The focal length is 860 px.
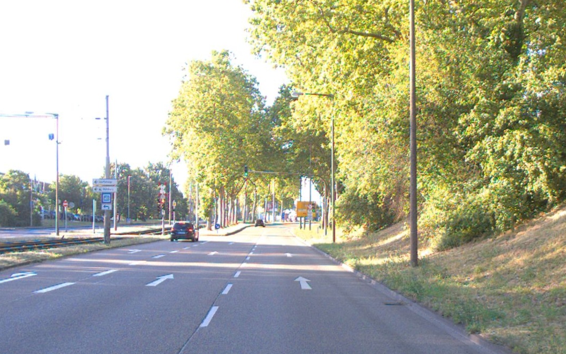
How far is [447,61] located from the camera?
2956cm

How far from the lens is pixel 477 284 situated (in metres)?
19.5

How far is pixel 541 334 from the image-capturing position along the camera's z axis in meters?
10.8

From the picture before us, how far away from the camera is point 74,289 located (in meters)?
19.6

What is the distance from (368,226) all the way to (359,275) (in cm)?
3223

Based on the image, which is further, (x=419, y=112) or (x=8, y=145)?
(x=8, y=145)

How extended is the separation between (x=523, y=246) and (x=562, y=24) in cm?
1041

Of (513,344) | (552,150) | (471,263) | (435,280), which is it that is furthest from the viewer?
(552,150)

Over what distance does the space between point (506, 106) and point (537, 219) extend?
3.82m

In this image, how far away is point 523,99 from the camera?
2745 cm

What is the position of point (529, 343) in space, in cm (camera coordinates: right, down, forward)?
(294, 189, 1016)

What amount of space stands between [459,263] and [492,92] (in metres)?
7.46

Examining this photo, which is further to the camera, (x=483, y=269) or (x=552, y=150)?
(x=552, y=150)

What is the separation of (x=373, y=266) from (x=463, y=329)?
1512cm

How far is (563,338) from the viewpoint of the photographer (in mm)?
10077

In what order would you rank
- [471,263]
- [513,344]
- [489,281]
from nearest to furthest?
[513,344] → [489,281] → [471,263]

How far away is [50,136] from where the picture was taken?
4760cm

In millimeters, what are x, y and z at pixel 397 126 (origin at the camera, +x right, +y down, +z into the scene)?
(3949, -1664, 29978)

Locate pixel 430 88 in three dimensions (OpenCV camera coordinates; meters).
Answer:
(4.98, -2.85, 29.19)

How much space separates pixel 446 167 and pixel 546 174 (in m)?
4.62

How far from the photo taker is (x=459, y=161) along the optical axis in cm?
2920

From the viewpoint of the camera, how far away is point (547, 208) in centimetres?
2735
